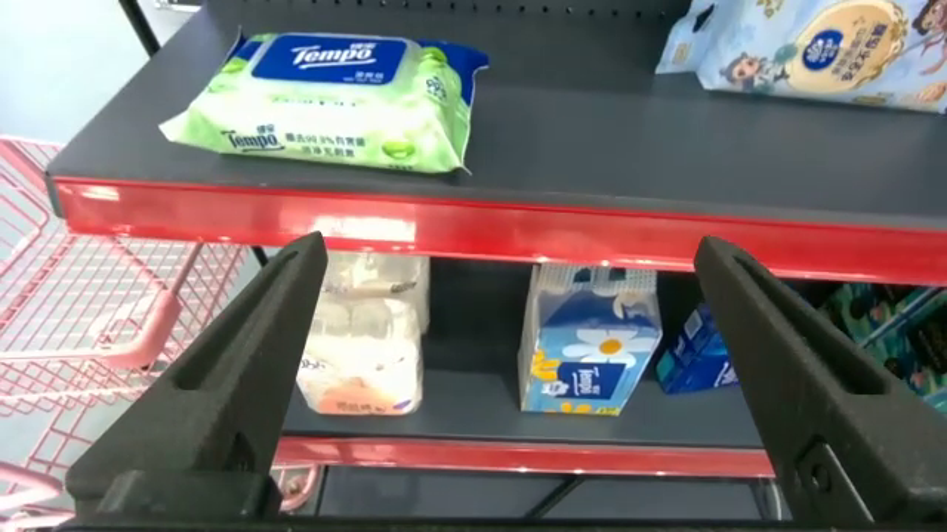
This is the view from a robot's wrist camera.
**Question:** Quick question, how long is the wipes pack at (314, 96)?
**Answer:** 6.8 inches

